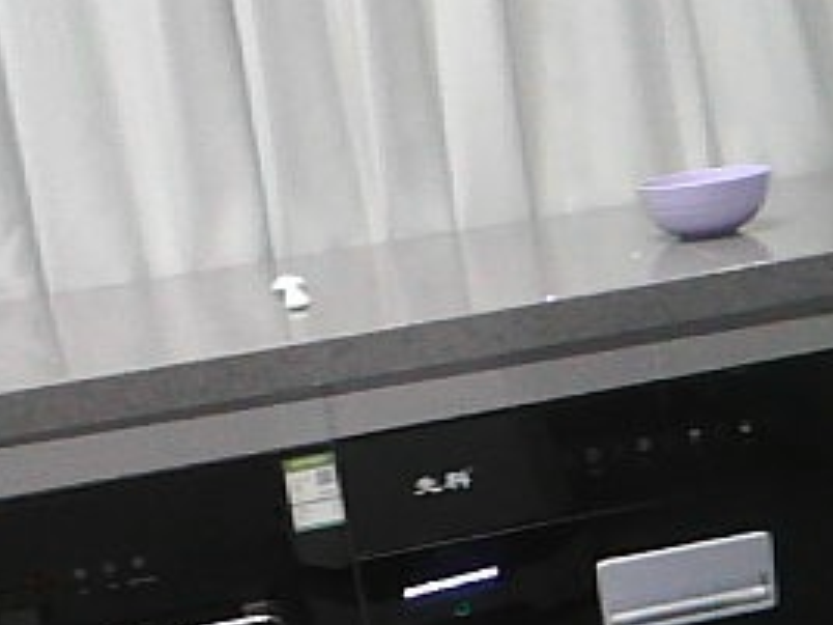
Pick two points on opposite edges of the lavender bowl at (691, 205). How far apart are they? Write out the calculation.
Actual span ≈ 11.2 cm
Opposite edges: (649, 211), (766, 196)
Span in pixels = √((766 - 649)² + (211 - 196)²) = 118 px
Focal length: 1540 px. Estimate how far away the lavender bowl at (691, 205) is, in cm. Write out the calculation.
Depth = focal length × actual span / span in pixels = 1540 × 11.2 / 118 = 146.2 cm
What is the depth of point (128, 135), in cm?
182.6
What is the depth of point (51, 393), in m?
1.241
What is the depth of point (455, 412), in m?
1.307
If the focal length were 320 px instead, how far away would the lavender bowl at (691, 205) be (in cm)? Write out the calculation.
Depth = focal length × actual span / span in pixels = 320 × 11.2 / 118 = 30.4 cm
